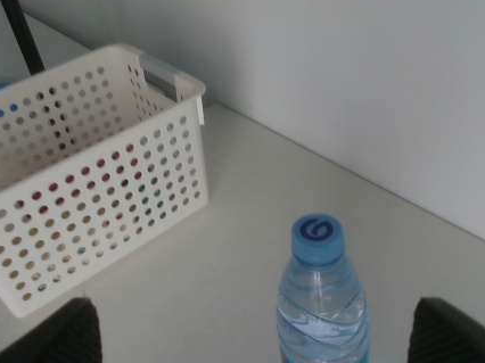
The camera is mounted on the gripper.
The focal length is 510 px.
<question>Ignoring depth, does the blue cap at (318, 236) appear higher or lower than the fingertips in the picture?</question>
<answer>In the picture, the blue cap at (318, 236) appears higher than the fingertips.</answer>
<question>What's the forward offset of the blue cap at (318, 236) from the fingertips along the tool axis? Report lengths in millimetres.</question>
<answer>The blue cap at (318, 236): 176 mm.</answer>
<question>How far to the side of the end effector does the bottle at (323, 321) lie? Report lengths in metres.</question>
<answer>Estimate: 0.052 m right.</answer>
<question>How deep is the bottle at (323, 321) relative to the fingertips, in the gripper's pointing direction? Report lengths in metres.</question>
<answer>Estimated 0.178 m.</answer>
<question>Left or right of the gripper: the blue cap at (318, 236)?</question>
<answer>Right!</answer>
